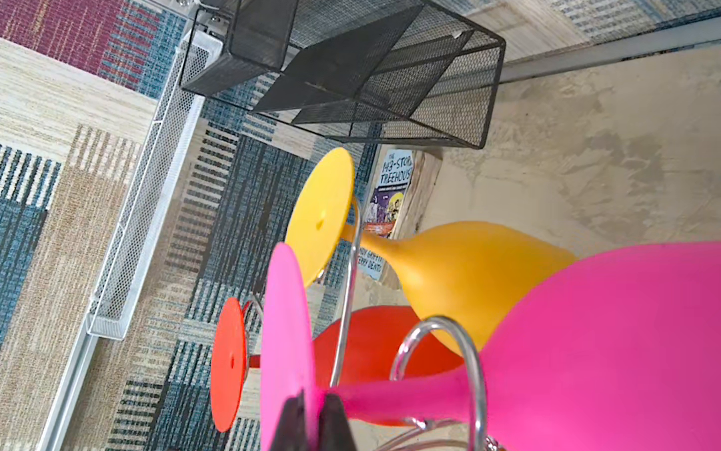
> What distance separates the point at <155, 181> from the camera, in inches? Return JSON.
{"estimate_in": 25.9}
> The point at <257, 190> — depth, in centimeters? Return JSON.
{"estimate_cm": 82.7}
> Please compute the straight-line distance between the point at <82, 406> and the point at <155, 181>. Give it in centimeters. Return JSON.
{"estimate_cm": 36.9}
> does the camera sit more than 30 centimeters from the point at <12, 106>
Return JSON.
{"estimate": true}
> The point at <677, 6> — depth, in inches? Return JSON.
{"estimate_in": 17.5}
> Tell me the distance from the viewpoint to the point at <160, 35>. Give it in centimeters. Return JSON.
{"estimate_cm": 70.3}
